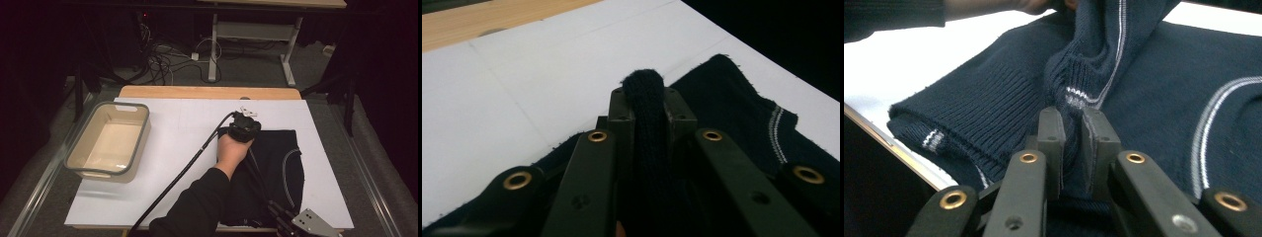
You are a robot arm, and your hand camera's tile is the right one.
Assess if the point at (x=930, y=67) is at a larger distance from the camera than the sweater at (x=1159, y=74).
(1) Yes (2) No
1
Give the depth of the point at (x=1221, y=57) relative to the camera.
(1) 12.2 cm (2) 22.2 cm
2
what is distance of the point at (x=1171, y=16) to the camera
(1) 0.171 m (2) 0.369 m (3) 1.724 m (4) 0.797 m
2
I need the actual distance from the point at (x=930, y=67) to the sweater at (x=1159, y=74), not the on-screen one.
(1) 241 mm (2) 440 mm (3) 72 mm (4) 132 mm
1
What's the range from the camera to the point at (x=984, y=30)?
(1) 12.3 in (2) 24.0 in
1
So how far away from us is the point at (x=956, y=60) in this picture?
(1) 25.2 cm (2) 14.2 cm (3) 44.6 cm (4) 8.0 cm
1
